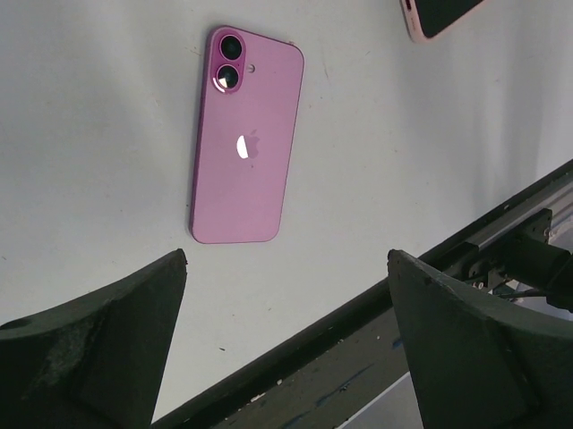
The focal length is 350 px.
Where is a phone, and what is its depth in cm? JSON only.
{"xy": [253, 71], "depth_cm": 23.5}
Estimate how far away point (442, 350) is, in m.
0.095
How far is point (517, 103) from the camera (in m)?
0.416
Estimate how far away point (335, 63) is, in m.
0.272
